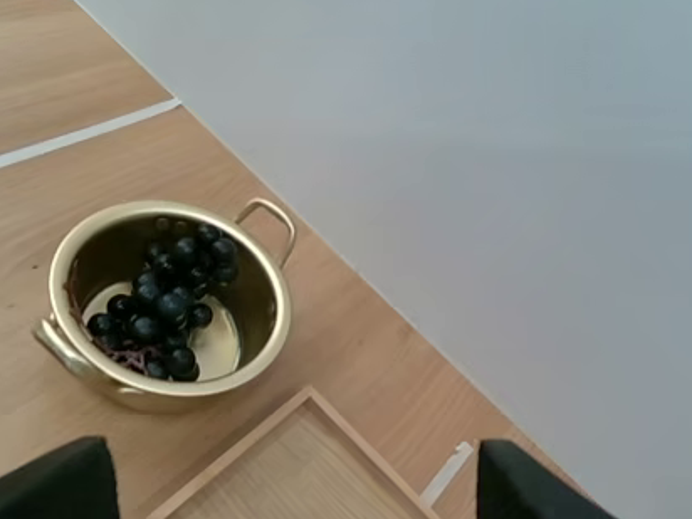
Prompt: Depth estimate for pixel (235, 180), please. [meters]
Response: Approx. 0.658 meters.

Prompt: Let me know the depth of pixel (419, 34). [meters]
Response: Approx. 0.496 meters.

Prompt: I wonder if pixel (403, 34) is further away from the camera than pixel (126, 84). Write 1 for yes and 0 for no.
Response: 0

